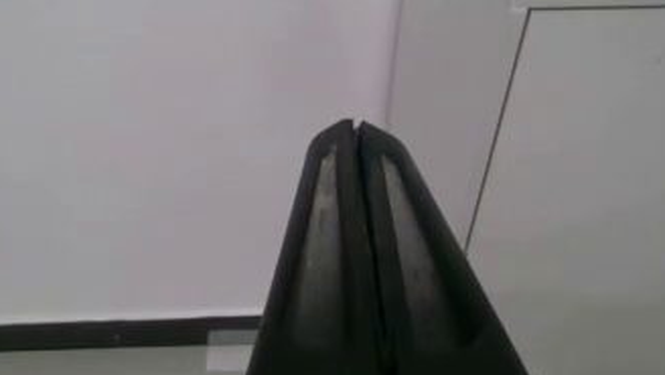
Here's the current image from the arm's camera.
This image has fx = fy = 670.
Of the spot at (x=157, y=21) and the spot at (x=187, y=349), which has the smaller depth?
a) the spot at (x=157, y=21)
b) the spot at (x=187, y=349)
a) the spot at (x=157, y=21)
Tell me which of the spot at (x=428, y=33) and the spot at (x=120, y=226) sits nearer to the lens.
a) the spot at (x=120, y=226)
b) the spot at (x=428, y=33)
b) the spot at (x=428, y=33)
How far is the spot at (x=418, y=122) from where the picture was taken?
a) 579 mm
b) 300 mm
a) 579 mm
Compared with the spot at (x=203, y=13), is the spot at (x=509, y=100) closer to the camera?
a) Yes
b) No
a) Yes
